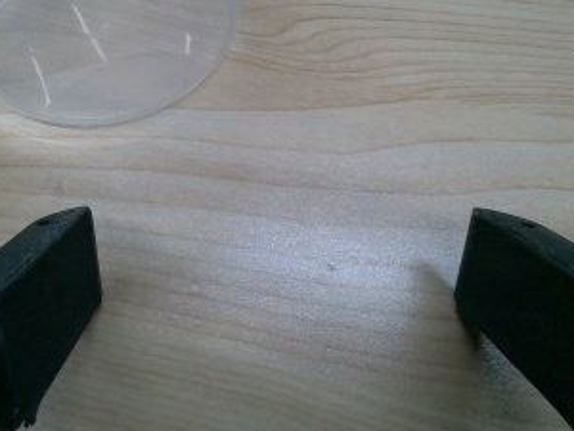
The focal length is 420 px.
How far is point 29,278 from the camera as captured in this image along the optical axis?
62mm

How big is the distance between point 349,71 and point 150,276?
0.087 metres

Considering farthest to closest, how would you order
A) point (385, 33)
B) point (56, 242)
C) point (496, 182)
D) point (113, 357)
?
point (385, 33) > point (496, 182) > point (113, 357) > point (56, 242)

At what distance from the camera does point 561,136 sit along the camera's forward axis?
0.130 metres

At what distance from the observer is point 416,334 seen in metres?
0.101

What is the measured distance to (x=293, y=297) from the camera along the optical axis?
0.101 m

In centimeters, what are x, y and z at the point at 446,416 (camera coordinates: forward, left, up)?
(9.4, -3.4, -4.4)

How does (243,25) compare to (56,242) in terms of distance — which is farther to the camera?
(243,25)

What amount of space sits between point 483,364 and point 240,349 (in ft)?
0.182

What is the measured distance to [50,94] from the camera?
0.118 meters

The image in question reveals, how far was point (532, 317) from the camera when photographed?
78mm

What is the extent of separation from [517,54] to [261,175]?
0.096m

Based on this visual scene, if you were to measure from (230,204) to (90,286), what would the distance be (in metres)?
0.041

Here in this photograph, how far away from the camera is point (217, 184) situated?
0.112 metres

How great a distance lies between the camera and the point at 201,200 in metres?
0.110

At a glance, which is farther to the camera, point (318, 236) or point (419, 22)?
point (419, 22)

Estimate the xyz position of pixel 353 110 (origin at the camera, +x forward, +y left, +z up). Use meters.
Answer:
(0.127, -0.019, 0.031)

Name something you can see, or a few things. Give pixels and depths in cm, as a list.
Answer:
- bowl (94, 43): 12.9 cm
